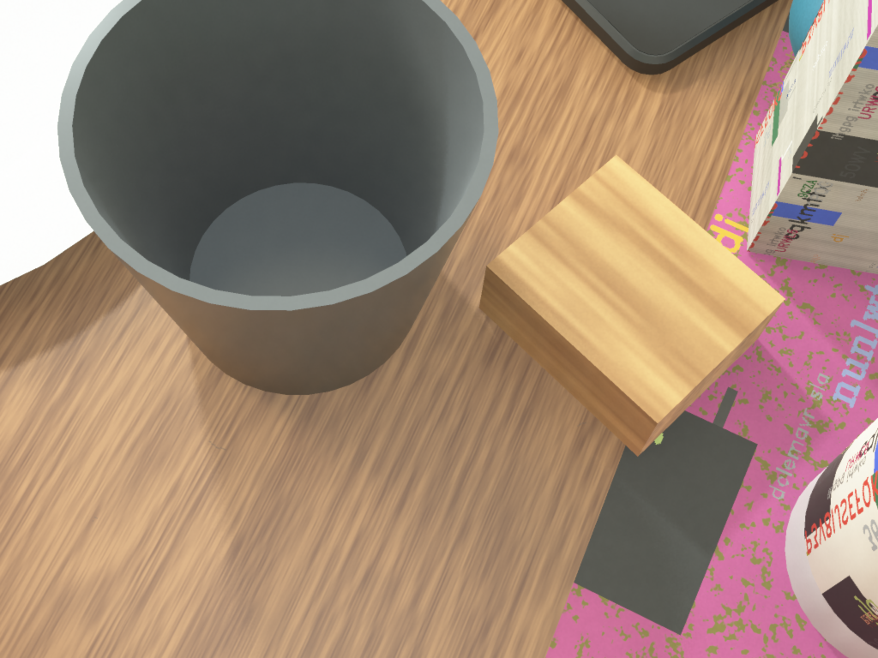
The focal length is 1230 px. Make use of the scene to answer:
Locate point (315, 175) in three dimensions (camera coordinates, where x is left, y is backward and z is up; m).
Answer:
(0.033, -0.328, 0.041)

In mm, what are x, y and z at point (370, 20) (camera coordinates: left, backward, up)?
(16, -280, 70)

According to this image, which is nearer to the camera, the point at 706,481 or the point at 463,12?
the point at 706,481

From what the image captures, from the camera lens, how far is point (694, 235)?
307mm

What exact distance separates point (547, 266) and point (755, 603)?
0.312 feet

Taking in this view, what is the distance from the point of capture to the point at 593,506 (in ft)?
0.99

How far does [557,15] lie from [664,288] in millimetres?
106

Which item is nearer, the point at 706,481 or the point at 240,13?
the point at 240,13

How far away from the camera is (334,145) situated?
31.7 cm

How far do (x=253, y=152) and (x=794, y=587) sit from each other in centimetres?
17.2

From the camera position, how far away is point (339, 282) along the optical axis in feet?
1.05

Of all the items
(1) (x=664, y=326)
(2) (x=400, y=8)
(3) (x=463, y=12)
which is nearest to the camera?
(2) (x=400, y=8)

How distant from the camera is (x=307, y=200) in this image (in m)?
0.33

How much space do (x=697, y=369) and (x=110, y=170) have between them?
0.14 metres

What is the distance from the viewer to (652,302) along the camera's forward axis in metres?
0.30

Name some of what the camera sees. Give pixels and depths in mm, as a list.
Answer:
- block (627, 302): 298 mm

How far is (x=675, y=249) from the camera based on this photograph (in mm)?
305

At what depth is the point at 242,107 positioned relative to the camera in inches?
11.95
